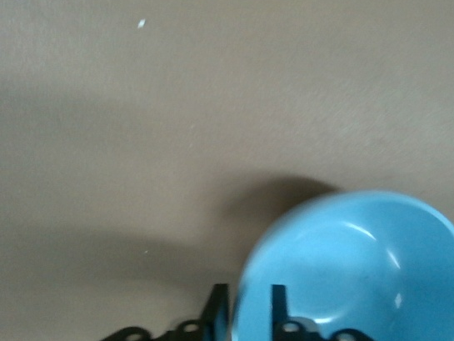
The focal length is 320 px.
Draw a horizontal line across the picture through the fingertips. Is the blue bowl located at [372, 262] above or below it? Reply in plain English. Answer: The blue bowl located at [372, 262] appears above the fingertips in the picture.
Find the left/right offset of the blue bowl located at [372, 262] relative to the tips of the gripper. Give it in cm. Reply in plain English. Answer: Measured sideways from the fingers, the position of the blue bowl located at [372, 262] is 7.5 cm right.
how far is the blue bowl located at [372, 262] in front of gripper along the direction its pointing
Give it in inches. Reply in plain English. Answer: The forward distance from the fingertips along the approach axis to the blue bowl located at [372, 262] is 1.5 in.
